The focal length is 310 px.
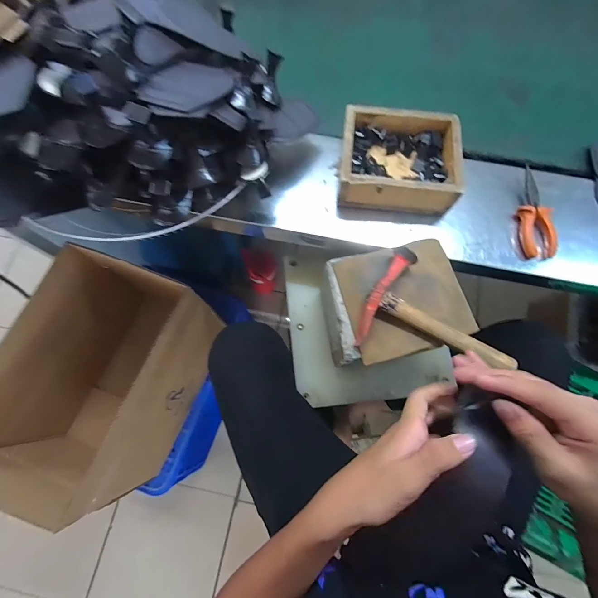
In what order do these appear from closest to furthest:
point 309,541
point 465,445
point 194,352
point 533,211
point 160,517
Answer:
point 465,445, point 309,541, point 533,211, point 194,352, point 160,517

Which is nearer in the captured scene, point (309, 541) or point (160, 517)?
point (309, 541)

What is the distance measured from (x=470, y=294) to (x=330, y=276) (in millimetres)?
1088

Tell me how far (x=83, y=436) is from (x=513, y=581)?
103.8 cm

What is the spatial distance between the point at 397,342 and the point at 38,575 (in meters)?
1.449

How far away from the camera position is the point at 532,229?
489mm

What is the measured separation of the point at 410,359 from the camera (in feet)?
1.745

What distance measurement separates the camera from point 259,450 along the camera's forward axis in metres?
0.451

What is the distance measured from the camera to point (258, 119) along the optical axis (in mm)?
410

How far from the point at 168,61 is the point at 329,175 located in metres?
0.271

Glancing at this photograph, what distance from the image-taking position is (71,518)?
0.525m

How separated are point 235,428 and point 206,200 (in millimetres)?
350

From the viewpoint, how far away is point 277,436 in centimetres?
44.8

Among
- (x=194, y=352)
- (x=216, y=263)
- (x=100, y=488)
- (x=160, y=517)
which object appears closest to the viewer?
(x=100, y=488)

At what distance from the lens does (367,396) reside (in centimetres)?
54.3

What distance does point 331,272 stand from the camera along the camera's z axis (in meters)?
0.448

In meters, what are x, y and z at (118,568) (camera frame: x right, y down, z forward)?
(-0.618, 0.926, 1.075)

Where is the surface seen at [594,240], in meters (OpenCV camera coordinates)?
(0.470, -0.093, 0.498)

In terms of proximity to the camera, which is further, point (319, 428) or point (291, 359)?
point (291, 359)

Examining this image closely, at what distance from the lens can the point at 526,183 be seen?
1.661 feet

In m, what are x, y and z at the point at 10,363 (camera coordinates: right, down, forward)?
(-0.586, 0.130, 0.637)

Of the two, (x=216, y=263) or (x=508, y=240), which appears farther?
(x=216, y=263)

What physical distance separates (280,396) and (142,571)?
46.13 inches
